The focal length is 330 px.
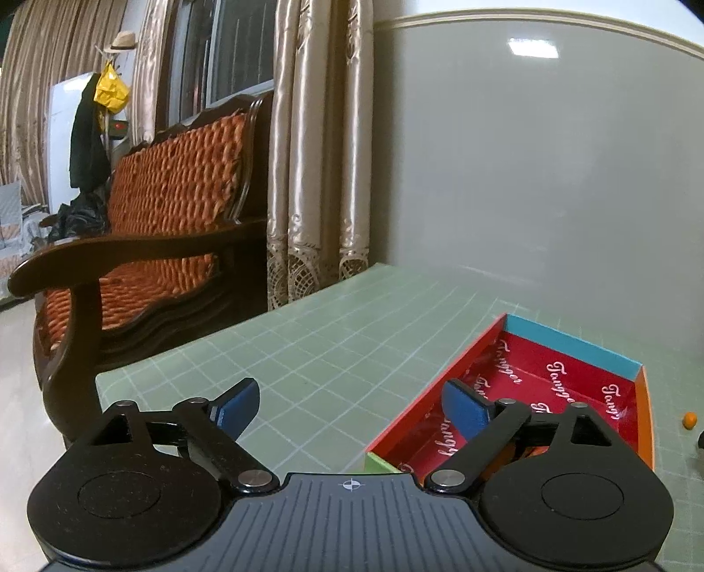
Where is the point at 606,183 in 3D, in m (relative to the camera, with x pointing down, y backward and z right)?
(-0.194, -0.387, 0.410)

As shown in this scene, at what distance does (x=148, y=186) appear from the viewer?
1.06 metres

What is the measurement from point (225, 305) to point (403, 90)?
61.0 centimetres

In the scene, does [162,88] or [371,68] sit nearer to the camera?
[371,68]

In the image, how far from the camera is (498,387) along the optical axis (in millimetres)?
288

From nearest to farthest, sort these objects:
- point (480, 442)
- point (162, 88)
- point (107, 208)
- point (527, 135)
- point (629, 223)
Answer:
point (480, 442), point (629, 223), point (527, 135), point (162, 88), point (107, 208)

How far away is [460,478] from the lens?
6.0cm

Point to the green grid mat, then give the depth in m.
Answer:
(307, 352), 0.340 m

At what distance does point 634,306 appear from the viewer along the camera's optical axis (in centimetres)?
40.2

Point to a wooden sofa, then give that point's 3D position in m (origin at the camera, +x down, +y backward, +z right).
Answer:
(175,198), at (-0.326, -0.873, -0.545)

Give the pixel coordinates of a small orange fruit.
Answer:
[689,419]

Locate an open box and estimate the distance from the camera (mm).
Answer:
(572, 341), 271 mm

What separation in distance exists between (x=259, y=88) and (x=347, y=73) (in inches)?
21.83

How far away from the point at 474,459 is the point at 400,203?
629 millimetres

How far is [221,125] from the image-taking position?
729 mm

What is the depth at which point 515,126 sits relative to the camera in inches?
17.92

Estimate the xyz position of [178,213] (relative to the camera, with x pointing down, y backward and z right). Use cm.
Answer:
(-26.7, -85.2, -51.5)

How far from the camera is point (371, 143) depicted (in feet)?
1.92

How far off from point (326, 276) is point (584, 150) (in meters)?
0.55

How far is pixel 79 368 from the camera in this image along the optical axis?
1.442 ft

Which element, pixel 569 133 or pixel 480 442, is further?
pixel 569 133
